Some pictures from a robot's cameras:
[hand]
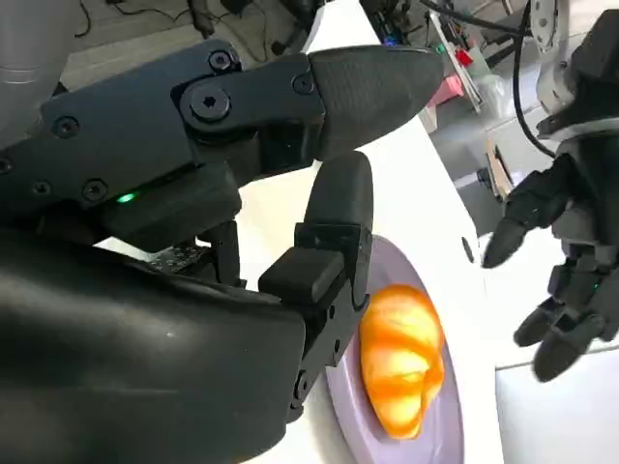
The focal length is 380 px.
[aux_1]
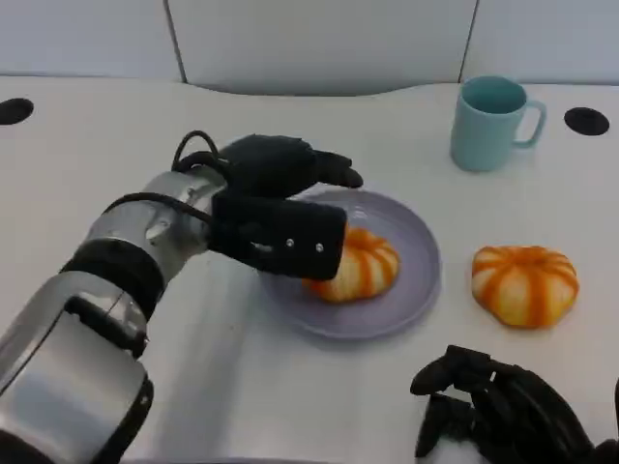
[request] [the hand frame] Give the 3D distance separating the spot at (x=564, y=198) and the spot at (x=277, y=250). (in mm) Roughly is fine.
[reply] The distance of the spot at (x=564, y=198) from the spot at (x=277, y=250) is about 188 mm.
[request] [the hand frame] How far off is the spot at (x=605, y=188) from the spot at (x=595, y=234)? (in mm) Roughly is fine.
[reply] The actual distance between the spot at (x=595, y=234) and the spot at (x=605, y=188) is close to 27 mm.
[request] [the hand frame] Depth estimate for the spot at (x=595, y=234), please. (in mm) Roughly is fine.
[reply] The spot at (x=595, y=234) has a depth from the camera of 221 mm.
